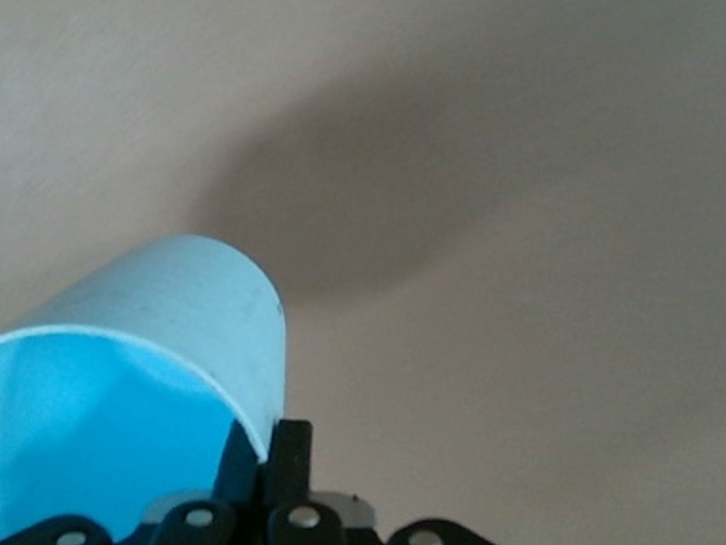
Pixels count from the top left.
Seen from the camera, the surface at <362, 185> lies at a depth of 10 inches.
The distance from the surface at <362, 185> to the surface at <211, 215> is 2 inches.
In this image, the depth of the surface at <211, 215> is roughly 10 inches.
